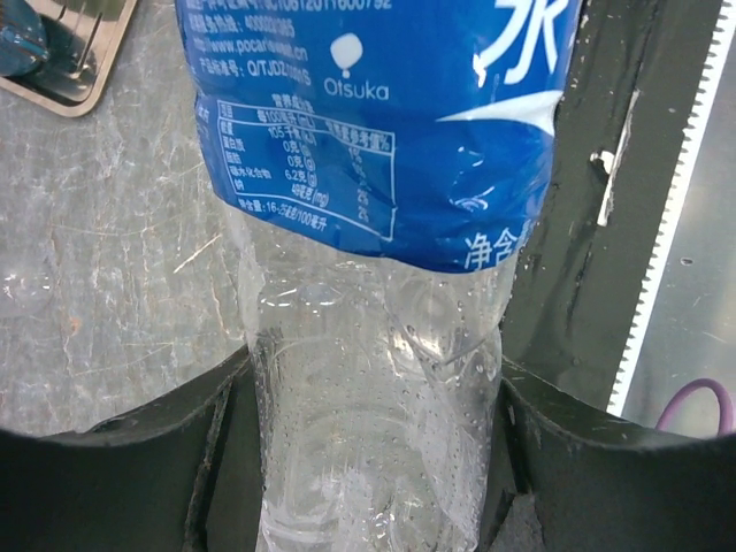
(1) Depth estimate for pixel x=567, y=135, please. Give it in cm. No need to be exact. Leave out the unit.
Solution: 42
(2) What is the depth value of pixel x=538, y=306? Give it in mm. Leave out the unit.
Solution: 428
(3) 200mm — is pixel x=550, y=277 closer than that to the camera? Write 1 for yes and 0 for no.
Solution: 0
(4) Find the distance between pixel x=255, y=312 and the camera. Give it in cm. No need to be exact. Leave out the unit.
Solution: 11
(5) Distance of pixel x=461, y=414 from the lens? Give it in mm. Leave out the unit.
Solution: 102
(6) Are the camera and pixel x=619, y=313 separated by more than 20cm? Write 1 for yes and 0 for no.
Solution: 1
